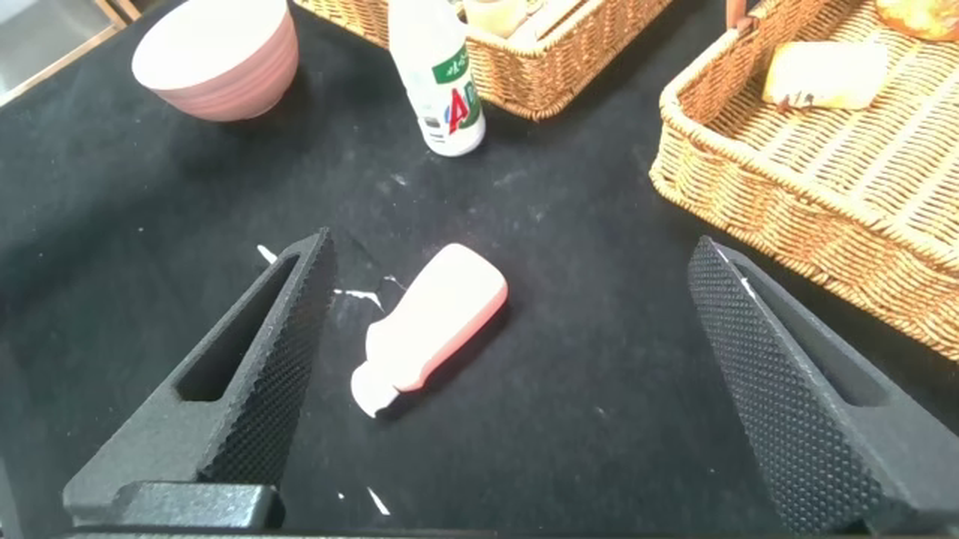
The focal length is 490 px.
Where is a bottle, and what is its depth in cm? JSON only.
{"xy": [427, 30], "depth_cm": 31.3}
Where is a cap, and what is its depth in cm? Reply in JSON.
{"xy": [375, 391], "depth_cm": 29.1}
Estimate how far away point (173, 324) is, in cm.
37.2
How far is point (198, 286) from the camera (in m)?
0.385
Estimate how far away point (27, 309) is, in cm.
41.4
